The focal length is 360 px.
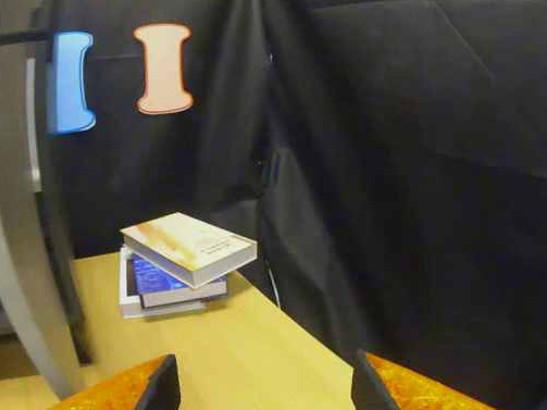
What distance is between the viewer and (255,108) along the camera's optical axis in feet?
3.298

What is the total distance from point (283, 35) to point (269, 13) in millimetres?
121

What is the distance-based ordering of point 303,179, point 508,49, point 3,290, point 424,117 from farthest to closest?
point 303,179
point 424,117
point 508,49
point 3,290

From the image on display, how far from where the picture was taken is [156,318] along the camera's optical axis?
0.599 m

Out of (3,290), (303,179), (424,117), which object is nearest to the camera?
(3,290)

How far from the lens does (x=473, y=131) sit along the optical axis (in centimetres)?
54.9

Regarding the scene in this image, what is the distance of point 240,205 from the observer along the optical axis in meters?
1.073

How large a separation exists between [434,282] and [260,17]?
972mm

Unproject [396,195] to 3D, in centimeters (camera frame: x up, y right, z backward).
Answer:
(2.5, 26.2, -71.1)

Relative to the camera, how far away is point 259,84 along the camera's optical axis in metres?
0.991

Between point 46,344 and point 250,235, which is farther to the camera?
point 250,235

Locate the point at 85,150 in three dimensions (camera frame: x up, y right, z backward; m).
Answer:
(0.158, -0.466, -0.769)

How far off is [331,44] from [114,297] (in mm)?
814

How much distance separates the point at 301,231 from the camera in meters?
1.004

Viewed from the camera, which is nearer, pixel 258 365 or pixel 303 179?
pixel 258 365

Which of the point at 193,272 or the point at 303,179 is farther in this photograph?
the point at 303,179

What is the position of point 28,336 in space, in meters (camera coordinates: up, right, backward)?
(-0.084, -0.140, -0.150)

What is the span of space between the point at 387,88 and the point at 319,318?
2.379ft

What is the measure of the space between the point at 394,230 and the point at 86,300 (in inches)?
26.98

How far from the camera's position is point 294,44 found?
0.870 metres

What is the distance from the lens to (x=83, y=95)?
0.706 meters

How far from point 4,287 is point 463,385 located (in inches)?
34.11

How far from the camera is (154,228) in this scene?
2.430ft
